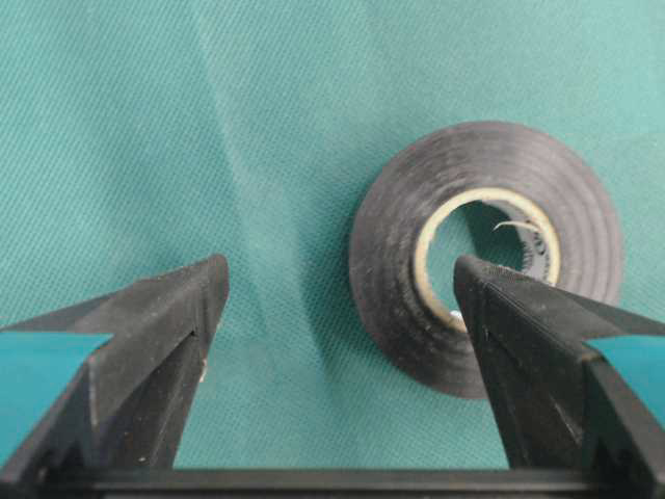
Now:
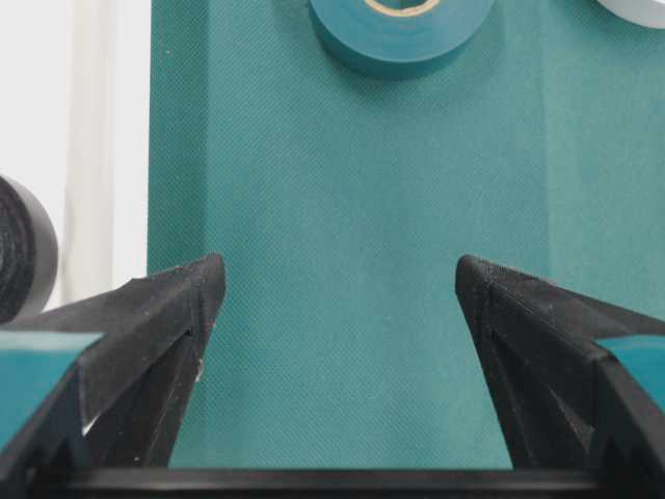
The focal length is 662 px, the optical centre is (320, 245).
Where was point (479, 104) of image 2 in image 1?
out of view
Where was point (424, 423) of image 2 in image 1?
[78, 291]
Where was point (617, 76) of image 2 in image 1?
out of view
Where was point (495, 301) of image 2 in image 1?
on the gripper
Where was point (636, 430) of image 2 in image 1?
on the gripper
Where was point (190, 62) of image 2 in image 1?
out of view
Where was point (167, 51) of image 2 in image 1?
out of view
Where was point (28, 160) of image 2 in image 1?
out of view
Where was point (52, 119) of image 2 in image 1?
out of view
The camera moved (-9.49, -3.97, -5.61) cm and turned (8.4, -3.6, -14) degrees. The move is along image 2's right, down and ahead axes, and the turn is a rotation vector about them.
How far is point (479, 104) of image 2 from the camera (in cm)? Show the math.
Same point in image 1: out of view, so can't triangulate
Depth ≈ 25.0 cm
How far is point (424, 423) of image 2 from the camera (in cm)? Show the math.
Same point in image 1: (78, 291)
Lens distortion: small
Corrected for the turn = (78, 291) rotated by (-8.4, 3.6, 14) degrees = (105, 332)
Shift in x = 105 − 424 = -319 px
Pixels from centre = 105 − 320 = -215 px
Depth = (focal length × move right − pixels from centre × move ahead) / shift = (662 × (-9.49) − (-215) × (-5.61)) / (-319) = (-6282.38 − 1206.15) / (-319) = -7488.53 / (-319) = 23.5 cm
